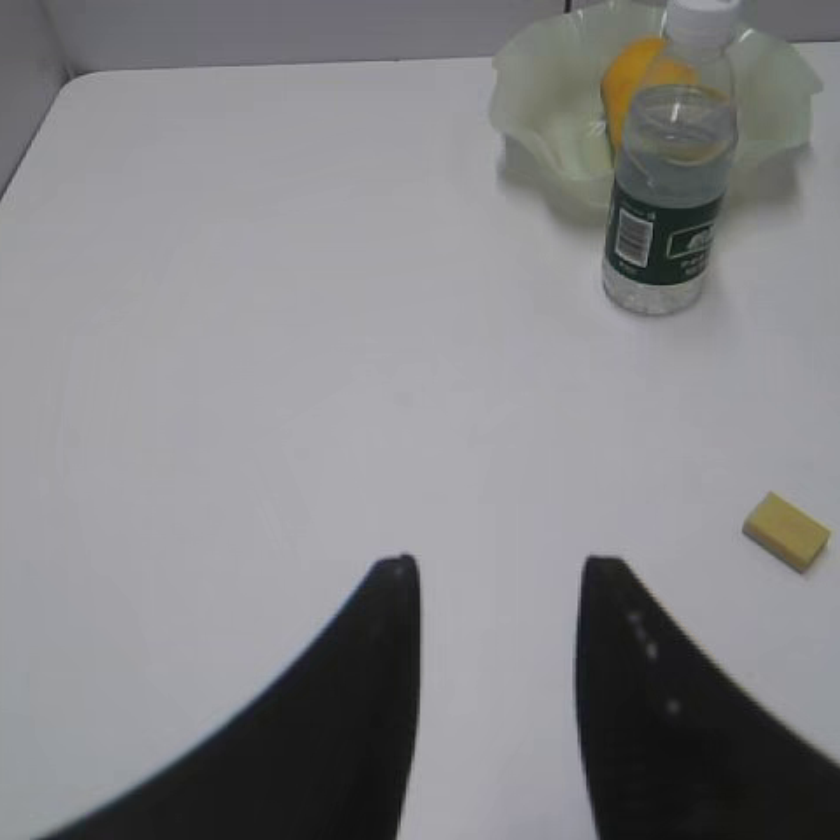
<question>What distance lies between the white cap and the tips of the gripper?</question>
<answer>About 339 mm.</answer>
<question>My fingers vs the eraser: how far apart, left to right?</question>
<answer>Best guess: 133 mm to the right.</answer>
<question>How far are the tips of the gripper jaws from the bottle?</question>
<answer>That's about 347 mm.</answer>
